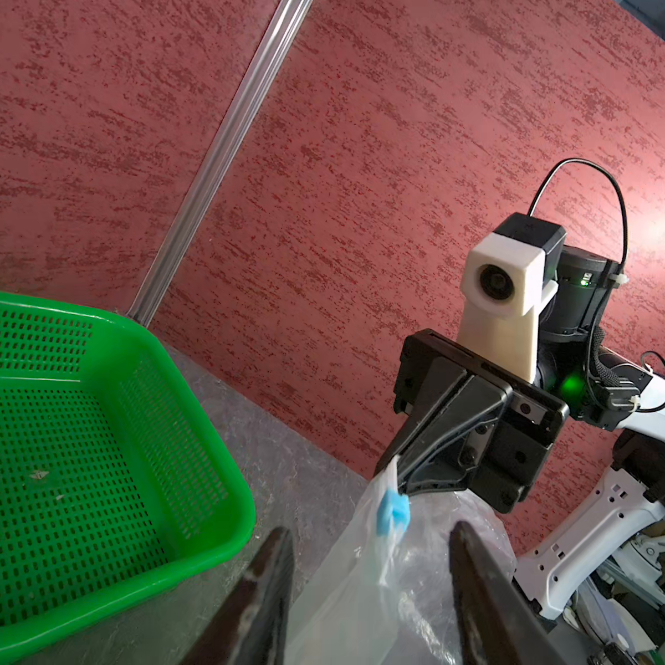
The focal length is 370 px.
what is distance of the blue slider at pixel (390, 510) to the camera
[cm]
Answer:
~13.4 cm
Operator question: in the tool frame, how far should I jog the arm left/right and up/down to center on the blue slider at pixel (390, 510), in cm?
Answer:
0.7 cm to the right, then 2.6 cm down
